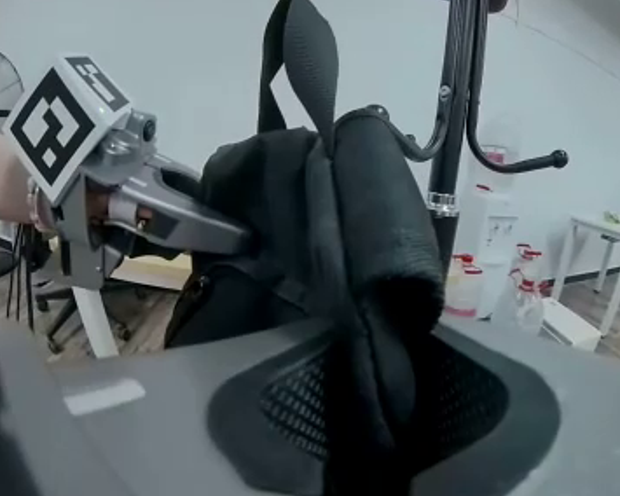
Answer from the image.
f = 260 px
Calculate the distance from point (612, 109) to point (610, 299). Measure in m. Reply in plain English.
roughly 1.82 m

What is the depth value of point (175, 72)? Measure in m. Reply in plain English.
Close to 1.24 m.

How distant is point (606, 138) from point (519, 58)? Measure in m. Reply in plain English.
I'd say 1.31 m.

